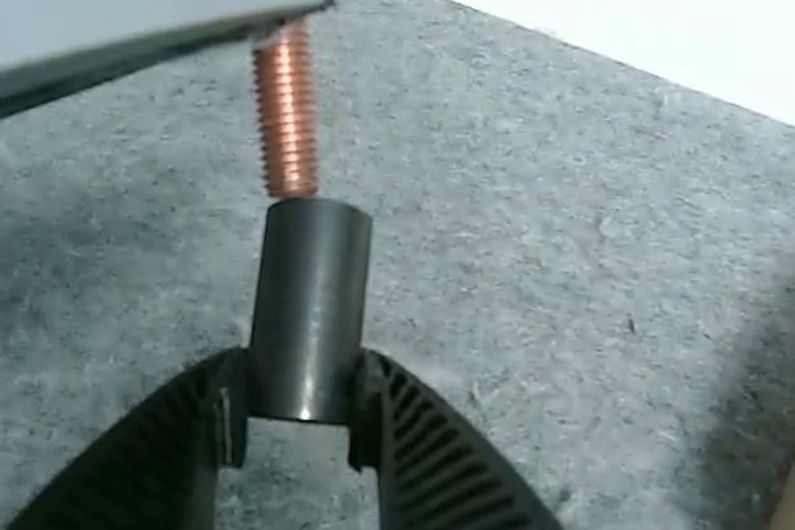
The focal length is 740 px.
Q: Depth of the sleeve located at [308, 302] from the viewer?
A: 0.123 meters.
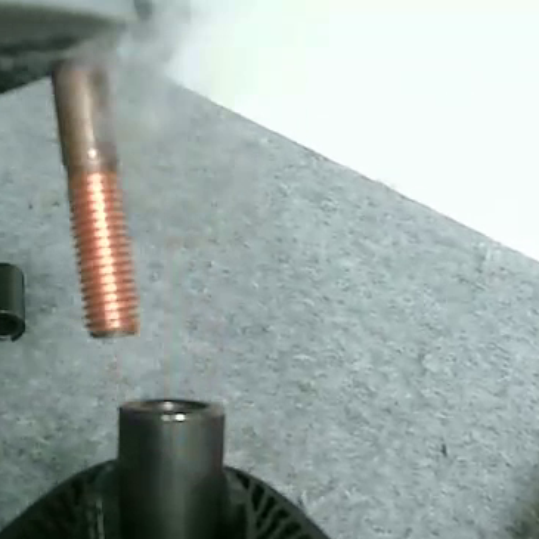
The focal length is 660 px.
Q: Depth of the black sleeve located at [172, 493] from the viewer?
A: 0.116 meters.
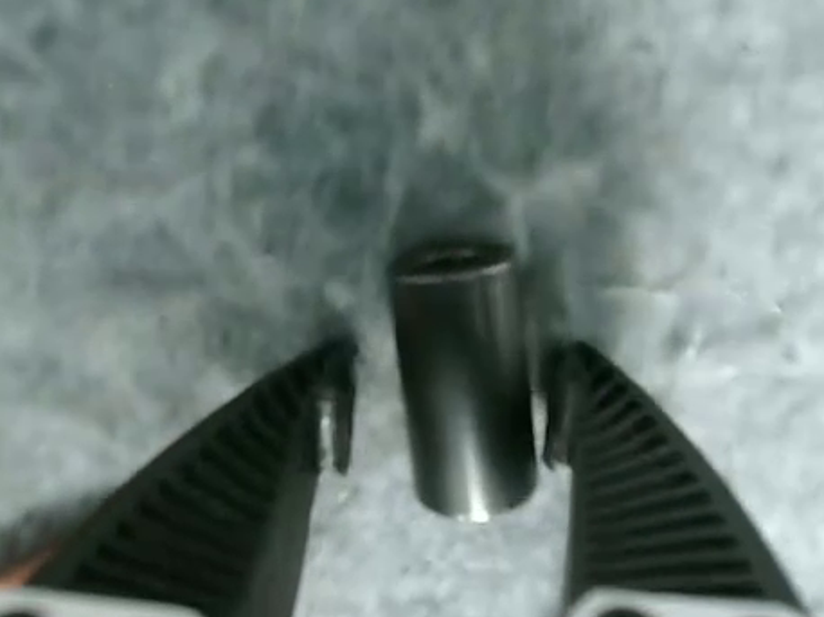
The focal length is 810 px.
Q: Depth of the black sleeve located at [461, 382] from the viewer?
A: 0.095 meters.
